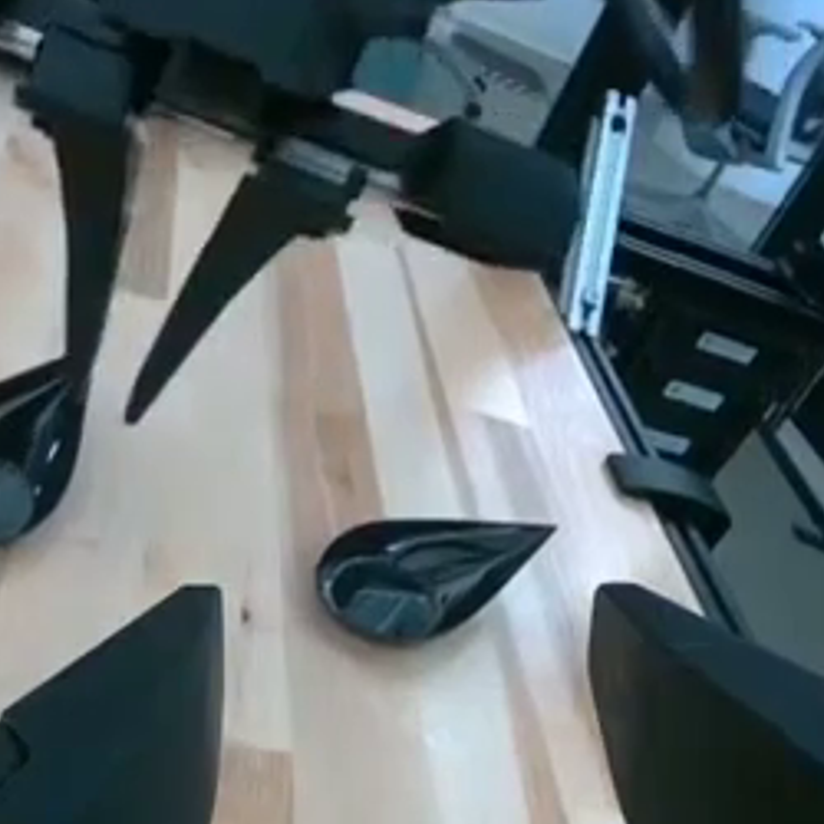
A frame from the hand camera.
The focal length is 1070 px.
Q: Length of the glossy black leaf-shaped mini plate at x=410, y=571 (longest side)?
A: 6.5 cm
